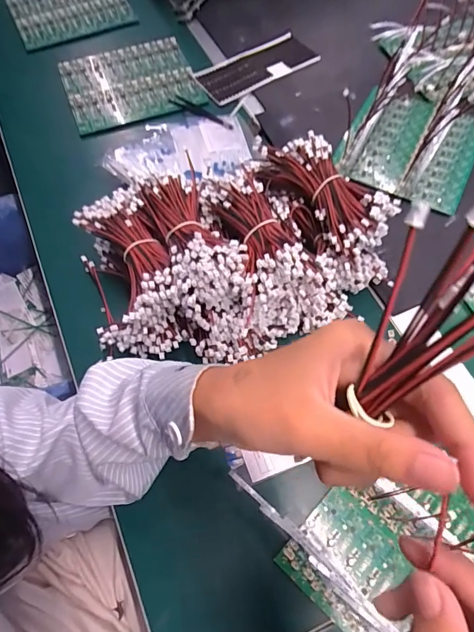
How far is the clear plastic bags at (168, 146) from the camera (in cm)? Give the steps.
Endpoints: (103, 160), (249, 146)
Real span ~ 20.8 cm
Span in the image = sqrt((249 - 103)**2 + (160 - 146)**2) = 147 px
Focal length ~ 400 px
Depth = focal length * real span / span in the image = 400 * 20.8 / 147 = 56.6 cm
